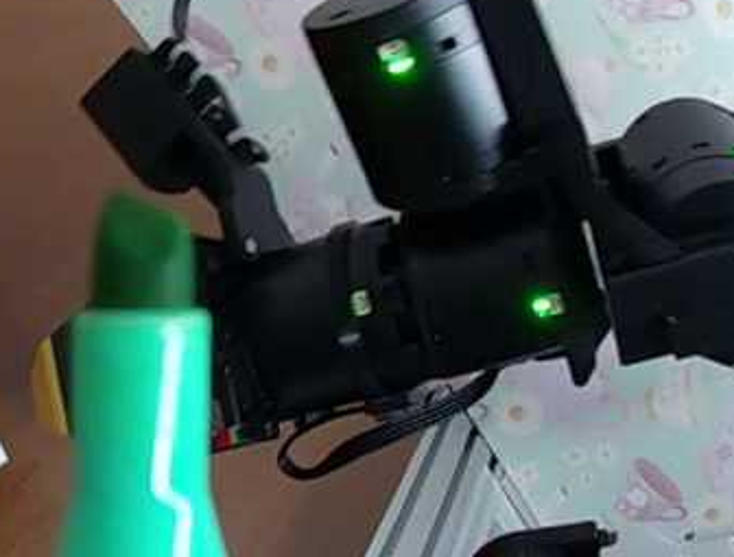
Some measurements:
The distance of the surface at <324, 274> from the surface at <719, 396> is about 0.488 m.
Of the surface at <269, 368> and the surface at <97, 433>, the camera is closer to the surface at <97, 433>.
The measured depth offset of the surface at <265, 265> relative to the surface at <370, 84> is 0.055 m.
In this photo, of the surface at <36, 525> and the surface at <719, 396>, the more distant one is the surface at <719, 396>.
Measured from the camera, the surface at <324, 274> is 0.293 m away.
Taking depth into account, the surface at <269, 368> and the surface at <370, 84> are 0.099 m apart.
